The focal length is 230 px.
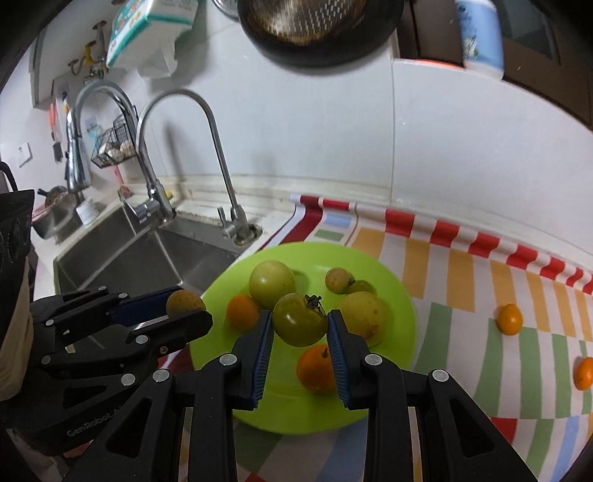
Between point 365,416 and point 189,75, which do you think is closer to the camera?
point 365,416

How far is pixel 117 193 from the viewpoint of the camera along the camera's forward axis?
0.739 metres

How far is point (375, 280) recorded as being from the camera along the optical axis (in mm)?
232

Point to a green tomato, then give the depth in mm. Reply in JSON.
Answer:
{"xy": [300, 318], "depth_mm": 108}

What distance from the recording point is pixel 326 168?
328 millimetres

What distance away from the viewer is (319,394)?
0.152 m

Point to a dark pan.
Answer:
(318,26)

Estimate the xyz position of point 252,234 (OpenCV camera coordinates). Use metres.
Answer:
(-0.078, -0.034, 0.373)

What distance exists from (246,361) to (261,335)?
0.057ft

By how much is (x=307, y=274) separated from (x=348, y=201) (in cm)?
13.2

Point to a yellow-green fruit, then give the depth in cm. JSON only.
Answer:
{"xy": [365, 313], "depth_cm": 16.5}

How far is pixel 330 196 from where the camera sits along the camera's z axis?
337mm

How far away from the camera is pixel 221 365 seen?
0.242ft

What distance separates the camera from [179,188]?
531mm

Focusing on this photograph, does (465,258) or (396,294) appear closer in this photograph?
(396,294)

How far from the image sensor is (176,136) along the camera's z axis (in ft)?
1.414

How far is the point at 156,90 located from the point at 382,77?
1.655ft

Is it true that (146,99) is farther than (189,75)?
Yes

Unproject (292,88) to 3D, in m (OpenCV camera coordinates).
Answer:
(-0.011, -0.238, 0.263)

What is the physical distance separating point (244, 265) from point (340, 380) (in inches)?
8.31
